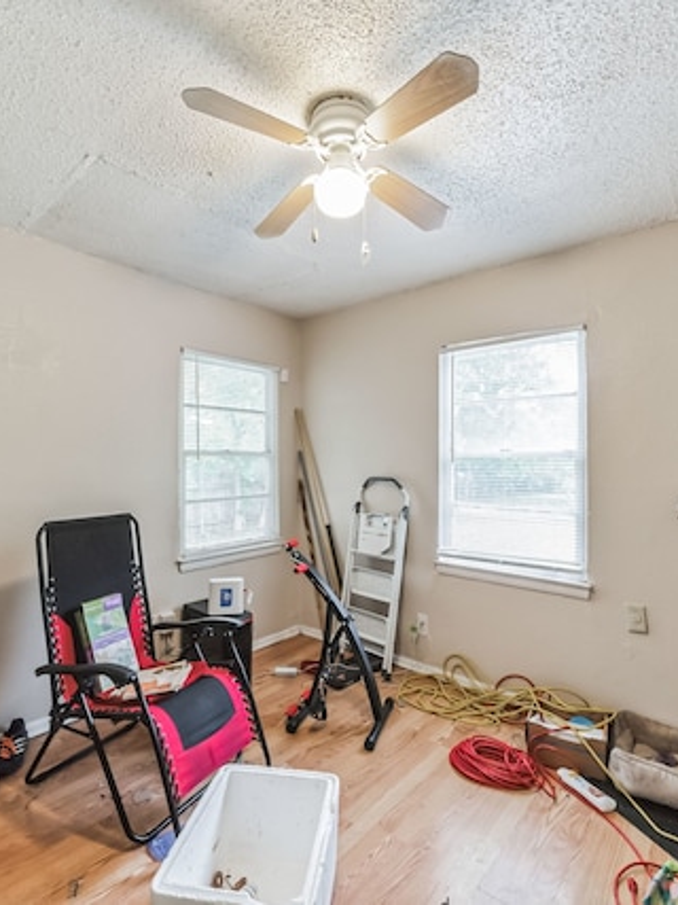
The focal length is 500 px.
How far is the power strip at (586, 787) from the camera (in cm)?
190.2
